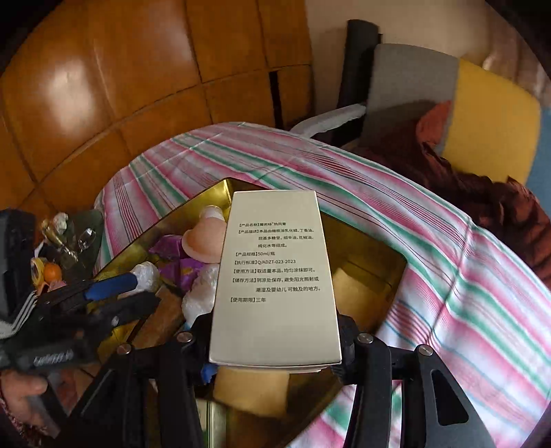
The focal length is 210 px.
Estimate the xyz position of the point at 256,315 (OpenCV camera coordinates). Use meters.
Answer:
(-0.007, 0.028, 0.077)

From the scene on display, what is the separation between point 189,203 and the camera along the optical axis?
283 millimetres

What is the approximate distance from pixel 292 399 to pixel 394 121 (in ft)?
3.080

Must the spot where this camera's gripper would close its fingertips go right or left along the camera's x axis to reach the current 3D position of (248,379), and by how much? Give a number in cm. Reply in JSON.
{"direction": "left", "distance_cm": 2.0}

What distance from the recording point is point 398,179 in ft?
1.068

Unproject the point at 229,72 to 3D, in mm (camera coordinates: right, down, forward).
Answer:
(-201, -757, 711)

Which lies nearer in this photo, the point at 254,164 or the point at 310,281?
the point at 310,281

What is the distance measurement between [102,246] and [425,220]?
55.4 cm

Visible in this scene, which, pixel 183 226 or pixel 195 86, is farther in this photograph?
pixel 195 86

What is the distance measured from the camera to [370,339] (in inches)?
2.83

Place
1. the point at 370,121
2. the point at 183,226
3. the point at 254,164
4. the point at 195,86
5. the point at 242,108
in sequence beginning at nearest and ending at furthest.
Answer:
the point at 183,226 → the point at 254,164 → the point at 195,86 → the point at 370,121 → the point at 242,108

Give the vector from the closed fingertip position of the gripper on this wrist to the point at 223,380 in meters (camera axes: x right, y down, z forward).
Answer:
(-0.038, 0.067, 0.000)

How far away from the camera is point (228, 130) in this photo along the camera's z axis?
1.970 feet

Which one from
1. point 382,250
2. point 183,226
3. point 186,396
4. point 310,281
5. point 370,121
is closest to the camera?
point 186,396

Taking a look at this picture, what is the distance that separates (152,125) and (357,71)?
92.5cm

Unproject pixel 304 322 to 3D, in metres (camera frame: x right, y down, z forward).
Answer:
(0.011, 0.030, 0.075)

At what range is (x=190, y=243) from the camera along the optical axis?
9.24 inches

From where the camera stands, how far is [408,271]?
0.204 m

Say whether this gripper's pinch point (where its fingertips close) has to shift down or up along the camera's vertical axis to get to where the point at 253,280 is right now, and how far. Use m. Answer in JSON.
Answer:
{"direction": "up", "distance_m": 0.020}

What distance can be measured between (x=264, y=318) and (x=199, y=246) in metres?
0.176

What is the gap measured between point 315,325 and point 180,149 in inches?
25.60

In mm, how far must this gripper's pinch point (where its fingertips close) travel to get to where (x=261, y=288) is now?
49

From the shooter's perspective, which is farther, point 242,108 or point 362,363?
point 242,108

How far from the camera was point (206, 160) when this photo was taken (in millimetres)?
473

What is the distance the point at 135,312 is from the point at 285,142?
47.0cm

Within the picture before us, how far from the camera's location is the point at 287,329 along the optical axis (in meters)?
0.073

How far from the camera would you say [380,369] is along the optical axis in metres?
0.056
